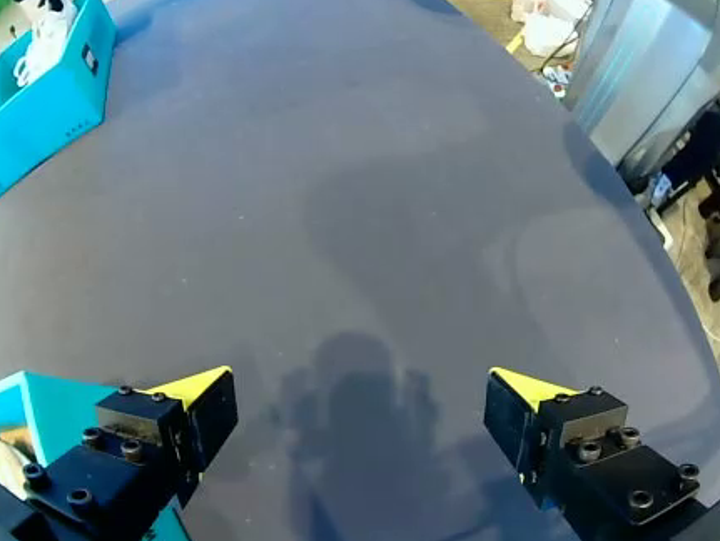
Q: At what distance from the camera does the surface at (x=458, y=69) appear (centimetres)? Answer in JSON.
A: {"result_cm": 43.2}
Q: In this picture, how far from the camera is the surface at (x=480, y=62) (centimetres)? Answer in JSON.
A: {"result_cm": 43.9}
Q: Which one's nearer, the surface at (x=597, y=109) or the surface at (x=316, y=152)? Answer in JSON.
A: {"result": "surface at (x=316, y=152)"}
Q: Give the depth of the surface at (x=496, y=523) relative to the camera. (Unit: centimetres) Answer in JSON.
A: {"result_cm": 24.9}
